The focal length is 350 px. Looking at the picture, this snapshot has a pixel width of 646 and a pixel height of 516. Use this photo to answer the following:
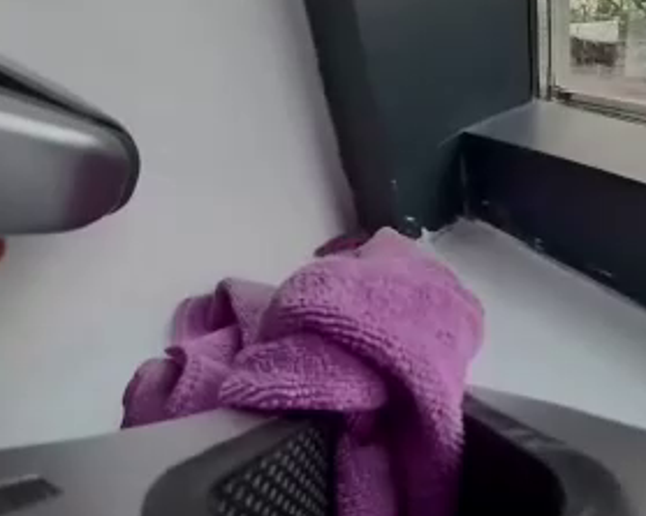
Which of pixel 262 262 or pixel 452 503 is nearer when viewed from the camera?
pixel 452 503

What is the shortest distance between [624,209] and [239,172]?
170mm

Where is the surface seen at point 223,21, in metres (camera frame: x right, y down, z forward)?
(-0.048, -0.100, 0.133)

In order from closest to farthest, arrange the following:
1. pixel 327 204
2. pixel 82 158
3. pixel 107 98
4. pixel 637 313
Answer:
pixel 82 158, pixel 637 313, pixel 107 98, pixel 327 204

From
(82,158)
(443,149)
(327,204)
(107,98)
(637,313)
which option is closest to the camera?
(82,158)

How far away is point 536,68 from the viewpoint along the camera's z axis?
0.161 m

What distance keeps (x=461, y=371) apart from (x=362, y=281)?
0.035 metres

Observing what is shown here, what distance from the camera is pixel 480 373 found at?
0.121m

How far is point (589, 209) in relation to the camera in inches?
4.49

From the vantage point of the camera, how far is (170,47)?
131 mm

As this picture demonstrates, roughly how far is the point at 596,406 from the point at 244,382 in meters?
0.112

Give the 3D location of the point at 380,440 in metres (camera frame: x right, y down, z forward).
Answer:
(0.013, 0.046, 0.085)

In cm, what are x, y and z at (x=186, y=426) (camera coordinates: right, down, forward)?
(-3.2, 3.9, 7.9)

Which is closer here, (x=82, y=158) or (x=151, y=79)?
(x=82, y=158)

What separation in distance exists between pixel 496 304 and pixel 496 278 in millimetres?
16

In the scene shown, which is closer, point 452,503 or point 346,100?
point 452,503

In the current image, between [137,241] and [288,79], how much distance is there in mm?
105

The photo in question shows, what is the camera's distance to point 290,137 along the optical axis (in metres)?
0.172

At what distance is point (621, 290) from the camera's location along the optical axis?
0.115 meters

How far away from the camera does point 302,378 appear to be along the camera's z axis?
85 millimetres

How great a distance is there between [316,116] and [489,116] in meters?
0.093

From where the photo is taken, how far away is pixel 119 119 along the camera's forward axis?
13.7 centimetres

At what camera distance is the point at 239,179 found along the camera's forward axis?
173mm
